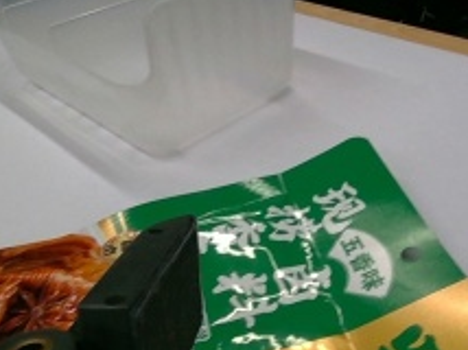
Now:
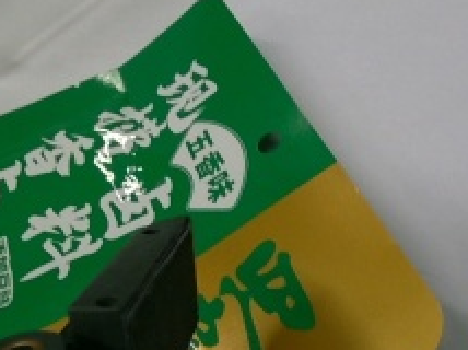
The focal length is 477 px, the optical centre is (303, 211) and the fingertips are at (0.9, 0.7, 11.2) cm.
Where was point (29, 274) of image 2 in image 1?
[220, 320]
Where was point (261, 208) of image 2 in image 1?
[408, 301]
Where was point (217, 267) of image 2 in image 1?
[375, 338]
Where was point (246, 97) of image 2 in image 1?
[388, 217]
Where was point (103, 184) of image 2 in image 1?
[275, 261]
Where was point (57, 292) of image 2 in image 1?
[246, 336]
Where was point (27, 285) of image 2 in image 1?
[220, 327]
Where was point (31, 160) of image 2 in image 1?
[217, 233]
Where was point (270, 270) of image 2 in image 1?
[419, 345]
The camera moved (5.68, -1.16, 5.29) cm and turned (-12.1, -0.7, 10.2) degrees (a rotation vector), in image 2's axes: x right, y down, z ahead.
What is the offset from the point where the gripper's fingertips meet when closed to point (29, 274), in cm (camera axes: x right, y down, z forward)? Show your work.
Same point in image 1: (220, 320)
Lens distortion: small
Corrected for the turn = (220, 320) rotated by (12.1, 0.7, -10.2) degrees = (239, 230)
Parallax in x = 239 − 29 = 210 px
Pixels from centre = 239 − 303 = -64 px
Depth = (focal length × move right − pixels from centre × move ahead) / parallax = (477 × 5.68 − (-64) × 5.29) / 210 = (2709.36 − (-338.56)) / 210 = 3047.92 / 210 = 14.5 cm
Right of the camera = (x − centre x) × depth / focal length = (29 − 303) × 14.5 / 477 = -8.3 cm
Down from the camera = (y − centre y) × depth / focal length = (274 − 211) × 14.5 / 477 = 1.9 cm
From the fingertips = (right, down, depth) − fingertips = (-8.3, 1.9, 14.5) − (0.9, 0.7, 11.2) = (-9.2, 1.2, 3.3) cm
Between the fingers? no
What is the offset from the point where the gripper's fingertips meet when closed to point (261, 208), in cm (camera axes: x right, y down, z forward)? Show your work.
Same point in image 1: (408, 301)
Lens distortion: small
Corrected for the turn = (408, 301) rotated by (12.1, 0.7, -10.2) degrees = (418, 180)
Parallax in x = 418 − 261 = 157 px
Pixels from centre = 418 − 303 = 115 px
Depth = (focal length × move right − pixels from centre × move ahead) / parallax = (477 × 5.68 − 115 × 5.29) / 157 = (2709.36 − 608.35) / 157 = 2101.01 / 157 = 13.4 cm
Right of the camera = (x − centre x) × depth / focal length = (261 − 303) × 13.4 / 477 = -1.2 cm
Down from the camera = (y − centre y) × depth / focal length = (208 − 211) × 13.4 / 477 = -0.1 cm
From the fingertips = (right, down, depth) − fingertips = (-1.2, -0.1, 13.4) − (0.9, 0.7, 11.2) = (-2.1, -0.8, 2.2) cm
Between the fingers? no
